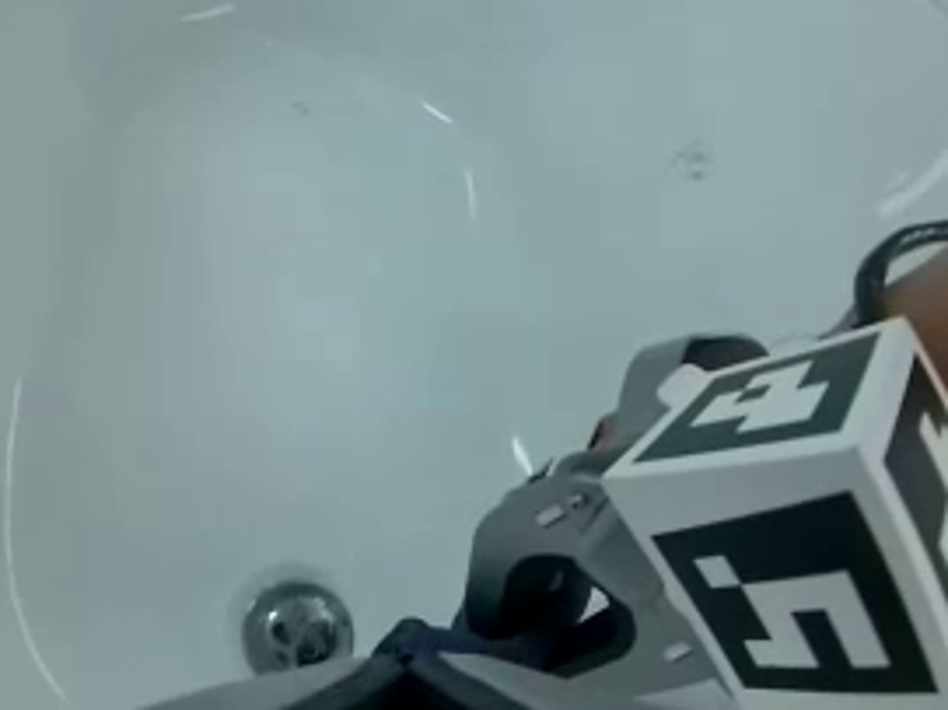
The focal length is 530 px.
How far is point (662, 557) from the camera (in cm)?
11.5
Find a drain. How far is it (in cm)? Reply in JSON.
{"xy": [295, 624], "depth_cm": 30.4}
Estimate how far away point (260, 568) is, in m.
0.31
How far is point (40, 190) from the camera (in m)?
0.36
